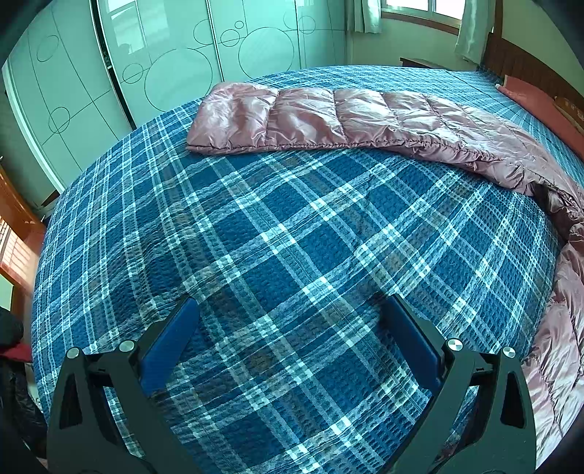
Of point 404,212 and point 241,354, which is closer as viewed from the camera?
point 241,354

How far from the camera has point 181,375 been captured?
84 millimetres

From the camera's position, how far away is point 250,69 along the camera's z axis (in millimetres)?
1368

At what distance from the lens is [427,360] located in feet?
0.20

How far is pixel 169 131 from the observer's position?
0.23 m

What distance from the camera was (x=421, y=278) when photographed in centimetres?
10.4

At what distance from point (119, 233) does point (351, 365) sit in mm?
179

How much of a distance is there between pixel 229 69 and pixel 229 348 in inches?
70.75

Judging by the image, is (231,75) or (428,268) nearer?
(428,268)

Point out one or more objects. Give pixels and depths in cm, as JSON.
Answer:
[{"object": "jacket", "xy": [328, 116], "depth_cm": 16.6}]

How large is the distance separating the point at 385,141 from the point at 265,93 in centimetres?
13.9

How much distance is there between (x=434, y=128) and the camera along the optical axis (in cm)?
16.2

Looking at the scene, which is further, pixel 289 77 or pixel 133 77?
pixel 133 77

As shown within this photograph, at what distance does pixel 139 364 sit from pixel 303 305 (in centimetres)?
7.6

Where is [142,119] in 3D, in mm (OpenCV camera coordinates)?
(-1048, -825, 1176)

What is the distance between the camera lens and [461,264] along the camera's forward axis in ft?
0.34

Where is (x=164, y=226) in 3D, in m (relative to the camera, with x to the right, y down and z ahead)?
(-0.087, -0.006, 0.137)

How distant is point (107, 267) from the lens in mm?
122
